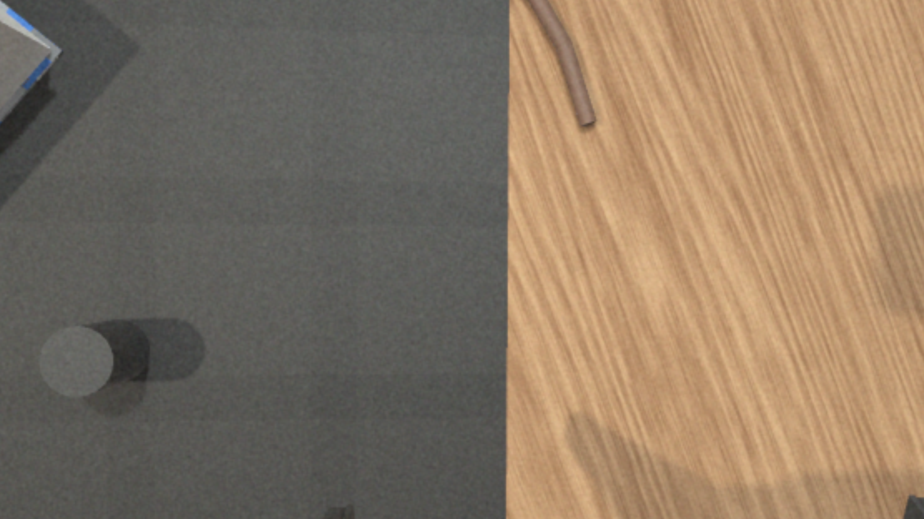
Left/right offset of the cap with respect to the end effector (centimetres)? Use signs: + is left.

12.4

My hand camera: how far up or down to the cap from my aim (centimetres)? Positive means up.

0.3

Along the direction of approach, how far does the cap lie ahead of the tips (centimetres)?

5.5

